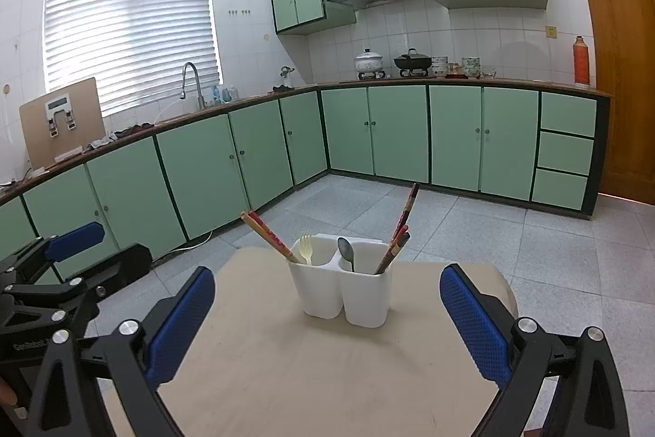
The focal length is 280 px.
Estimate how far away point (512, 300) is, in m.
0.403
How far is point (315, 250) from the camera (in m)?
0.438
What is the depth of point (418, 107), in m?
1.761
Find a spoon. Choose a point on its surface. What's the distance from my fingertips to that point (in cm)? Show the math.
Where the fingertips would meet: pixel (329, 264), depth ≈ 12.9 cm
Spoon: pixel (346, 250), depth ≈ 39.4 cm
Ahead = object depth - fingertip depth = 39.4 - 12.9 = 26.5 cm
Right of the fingertips ≈ 2.6 cm
Down from the fingertips ≈ 5.4 cm
Distance = √(ahead² + right² + down²) = √(26.5² + 2.6² + 5.4²) = 27.2 cm
